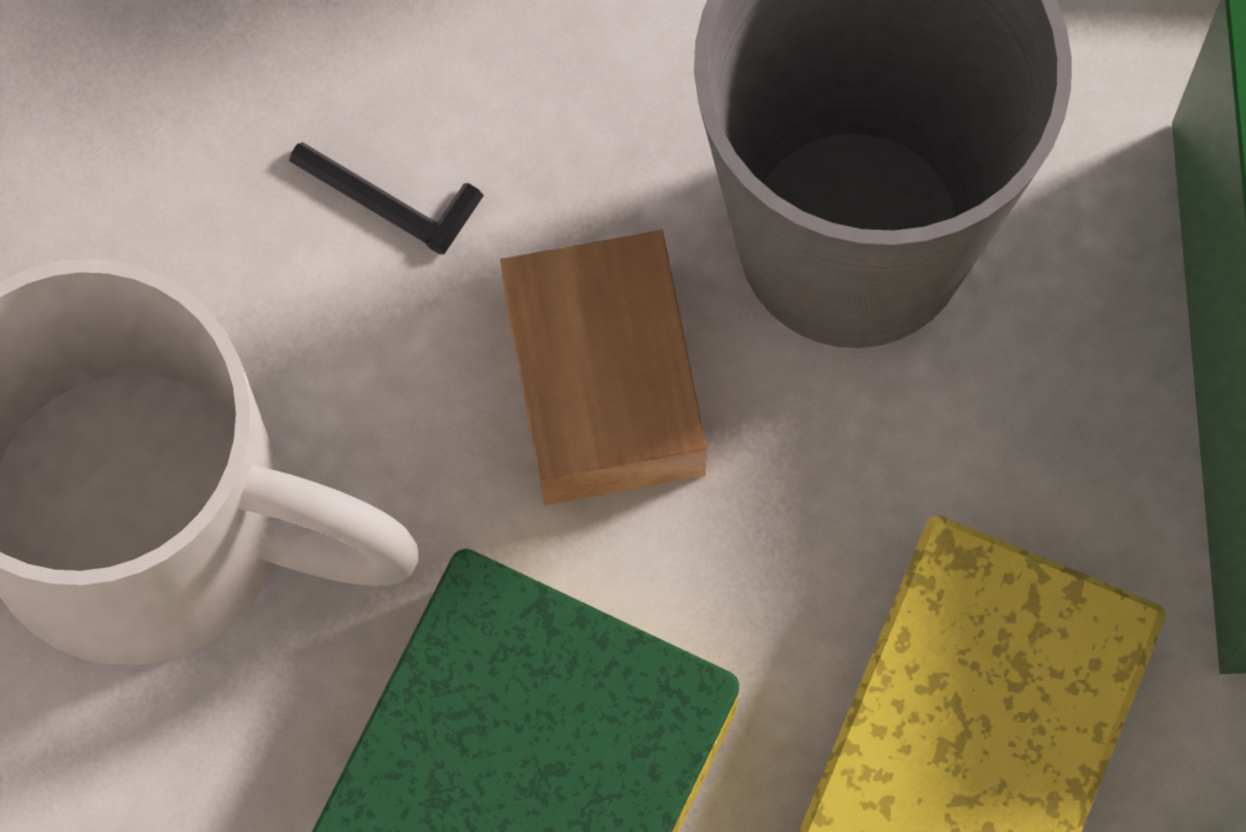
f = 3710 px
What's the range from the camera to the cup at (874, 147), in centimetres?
87.9cm
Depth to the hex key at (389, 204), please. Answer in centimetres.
87.4cm
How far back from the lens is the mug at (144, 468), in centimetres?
85.8cm
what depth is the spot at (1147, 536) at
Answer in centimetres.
85.7cm
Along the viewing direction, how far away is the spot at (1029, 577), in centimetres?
82.4cm
